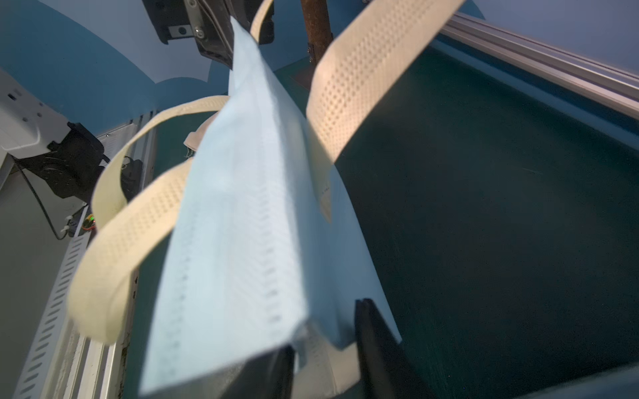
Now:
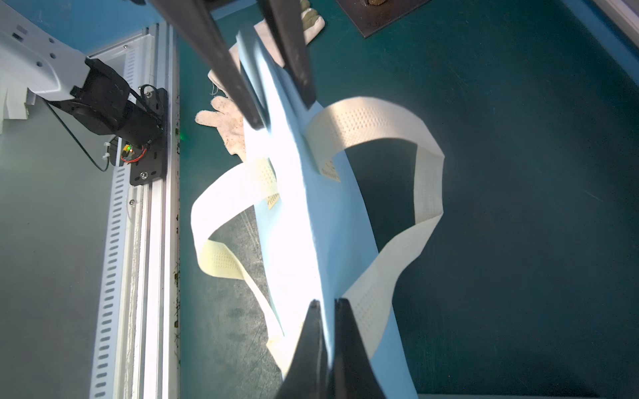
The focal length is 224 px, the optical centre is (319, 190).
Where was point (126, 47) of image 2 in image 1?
[108, 135]
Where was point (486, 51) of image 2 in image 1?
[413, 94]
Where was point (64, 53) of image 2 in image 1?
[49, 115]
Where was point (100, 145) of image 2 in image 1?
[62, 216]
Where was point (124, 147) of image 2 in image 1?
[87, 216]
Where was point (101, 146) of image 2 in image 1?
[63, 217]
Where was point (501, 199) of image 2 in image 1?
[458, 190]
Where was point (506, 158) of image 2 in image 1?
[451, 159]
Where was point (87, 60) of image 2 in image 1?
[69, 123]
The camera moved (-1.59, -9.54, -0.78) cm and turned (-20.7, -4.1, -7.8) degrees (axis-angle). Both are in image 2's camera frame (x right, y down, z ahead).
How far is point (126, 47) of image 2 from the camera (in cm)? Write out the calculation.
Same point in image 1: (108, 135)
Lens distortion: small, but non-square pixels can throw off triangulation
Estimated depth ~ 57.9 cm
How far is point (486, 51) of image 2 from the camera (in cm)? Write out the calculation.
Same point in image 1: (413, 94)
Lens distortion: small, but non-square pixels can throw off triangulation
Estimated depth ~ 37.5 cm
